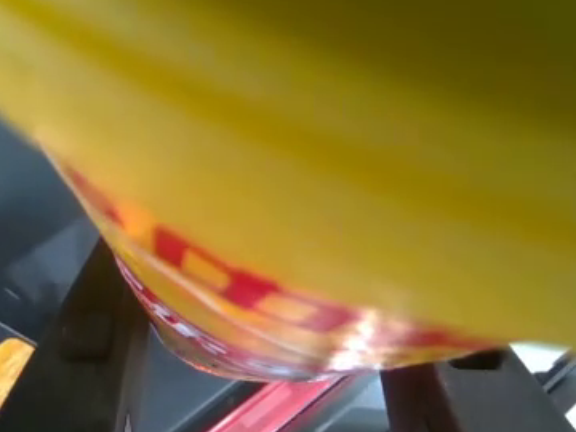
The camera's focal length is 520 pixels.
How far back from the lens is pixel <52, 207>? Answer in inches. 12.2 in.
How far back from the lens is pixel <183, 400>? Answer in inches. 10.5 in.
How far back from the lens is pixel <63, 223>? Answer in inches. 12.2 in.
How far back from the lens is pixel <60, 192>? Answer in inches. 12.4 in.
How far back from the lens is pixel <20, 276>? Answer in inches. 11.6 in.
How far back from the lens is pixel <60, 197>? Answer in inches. 12.3 in.
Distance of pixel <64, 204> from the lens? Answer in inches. 12.3 in.
